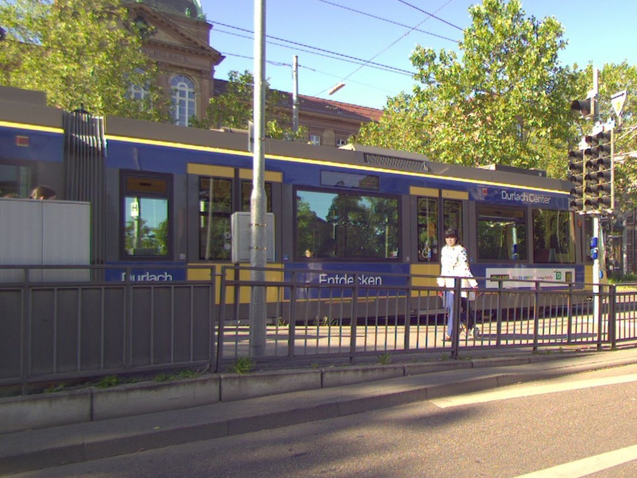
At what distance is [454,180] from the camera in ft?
36.8

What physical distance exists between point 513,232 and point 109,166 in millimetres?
8288

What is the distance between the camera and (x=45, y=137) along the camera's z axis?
8.03m

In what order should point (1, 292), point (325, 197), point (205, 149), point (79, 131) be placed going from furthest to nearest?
1. point (325, 197)
2. point (205, 149)
3. point (79, 131)
4. point (1, 292)

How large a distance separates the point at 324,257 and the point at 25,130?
4.62m

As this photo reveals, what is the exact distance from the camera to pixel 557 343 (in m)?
7.15

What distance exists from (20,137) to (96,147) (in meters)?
0.88

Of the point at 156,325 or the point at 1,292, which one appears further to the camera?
the point at 156,325

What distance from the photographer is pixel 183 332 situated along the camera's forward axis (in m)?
4.99

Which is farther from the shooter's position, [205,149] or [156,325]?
[205,149]

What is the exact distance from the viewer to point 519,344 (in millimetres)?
7239

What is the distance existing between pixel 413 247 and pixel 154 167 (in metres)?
4.86

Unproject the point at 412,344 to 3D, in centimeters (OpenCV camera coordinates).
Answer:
(125, 134, 708)

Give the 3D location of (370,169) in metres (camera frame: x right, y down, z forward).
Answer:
(0.99, -1.26, 10.26)

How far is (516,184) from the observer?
39.6 ft

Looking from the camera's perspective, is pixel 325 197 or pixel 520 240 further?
pixel 520 240

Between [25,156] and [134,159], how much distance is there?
1.32 meters

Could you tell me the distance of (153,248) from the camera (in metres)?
8.46

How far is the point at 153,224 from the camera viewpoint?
27.9 ft

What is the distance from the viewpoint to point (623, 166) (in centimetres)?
4045

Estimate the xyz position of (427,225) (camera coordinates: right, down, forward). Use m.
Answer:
(2.19, -0.26, 10.80)

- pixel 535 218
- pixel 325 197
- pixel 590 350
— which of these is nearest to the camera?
pixel 590 350

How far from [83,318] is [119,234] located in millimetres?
5895
